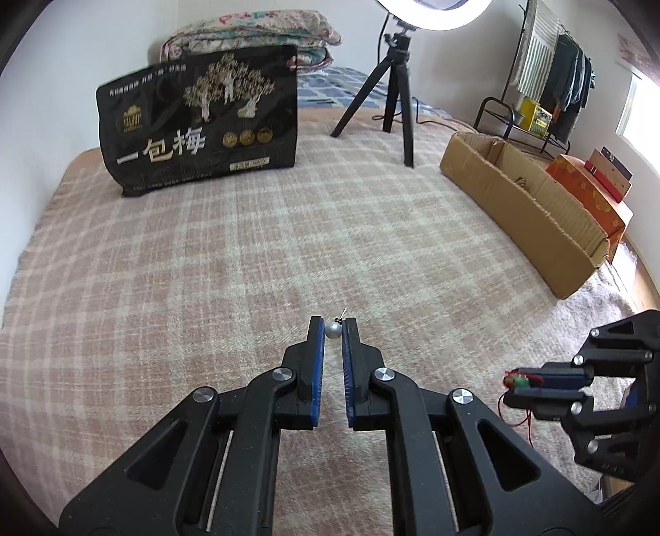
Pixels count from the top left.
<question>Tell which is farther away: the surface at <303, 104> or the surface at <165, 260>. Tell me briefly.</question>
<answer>Looks like the surface at <303, 104>.</answer>
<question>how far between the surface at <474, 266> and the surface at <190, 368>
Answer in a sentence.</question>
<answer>It comes to 0.249 m.</answer>
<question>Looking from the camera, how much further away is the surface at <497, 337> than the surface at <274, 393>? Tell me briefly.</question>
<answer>Close to 0.098 m.</answer>
